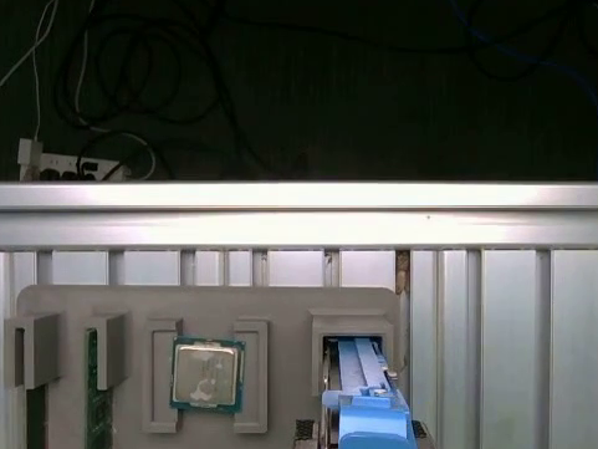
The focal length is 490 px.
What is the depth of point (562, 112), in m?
1.112
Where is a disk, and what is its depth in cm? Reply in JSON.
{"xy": [362, 363], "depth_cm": 18.4}
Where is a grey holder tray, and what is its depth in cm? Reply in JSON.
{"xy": [276, 307], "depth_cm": 26.4}
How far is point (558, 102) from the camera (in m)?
1.111
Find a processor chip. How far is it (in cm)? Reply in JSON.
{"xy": [205, 373], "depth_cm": 25.2}
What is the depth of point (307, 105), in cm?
110.0
